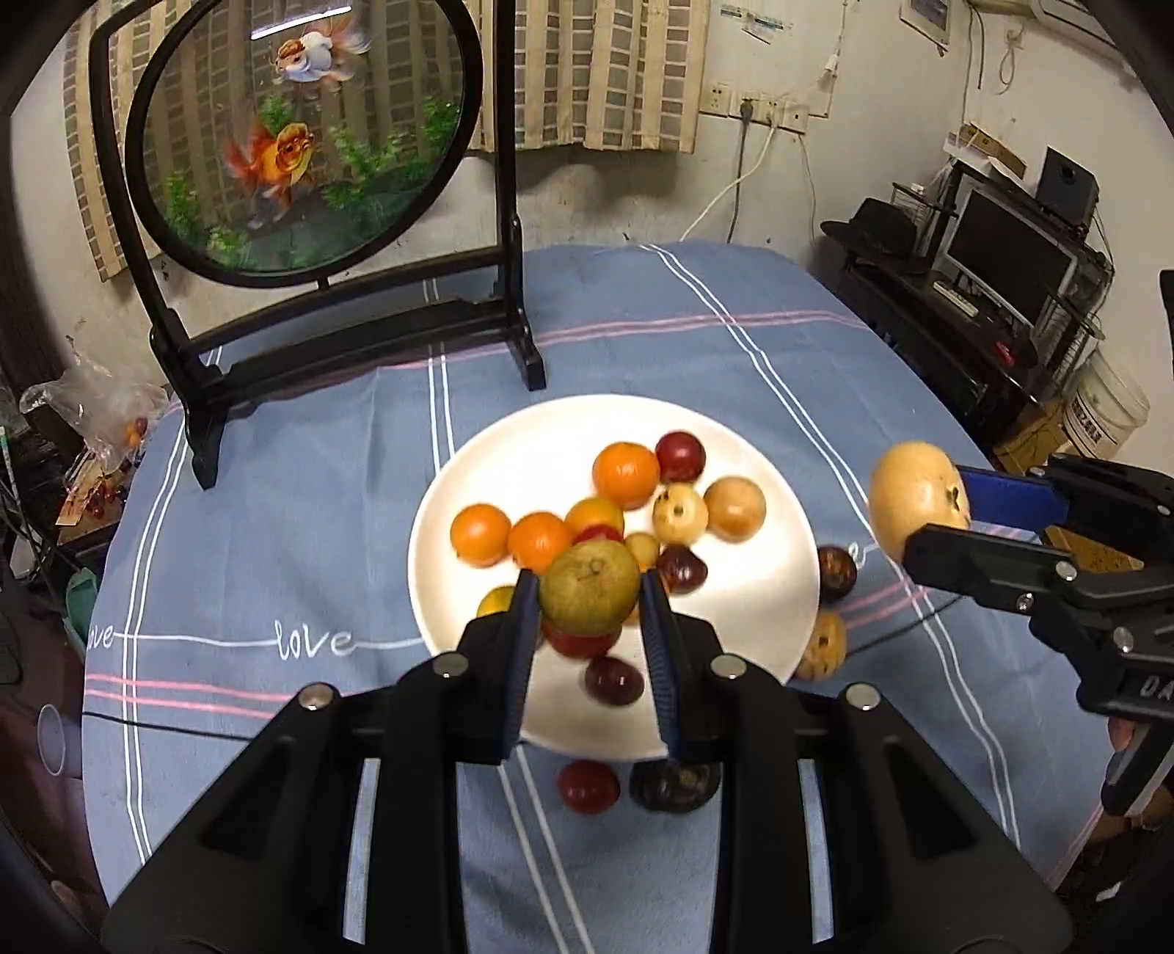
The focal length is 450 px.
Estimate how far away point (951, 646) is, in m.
0.238
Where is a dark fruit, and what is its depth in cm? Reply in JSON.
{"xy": [588, 787], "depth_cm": 18.3}
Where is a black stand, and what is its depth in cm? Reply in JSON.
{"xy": [210, 395], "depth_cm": 33.1}
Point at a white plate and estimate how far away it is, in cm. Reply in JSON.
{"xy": [527, 461], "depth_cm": 32.6}
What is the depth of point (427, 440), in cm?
35.6
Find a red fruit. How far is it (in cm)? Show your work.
Pixel: (679, 452)
Endpoints: (657, 457), (706, 456)
Span in the image = sqrt((706 - 657)^2 + (457 - 456)^2) = 49 px
Physical span: about 3.5 cm
Depth = focal length * physical span / span in the image = 450 * 3.5 / 49 = 32.1 cm
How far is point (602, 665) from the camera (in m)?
0.218
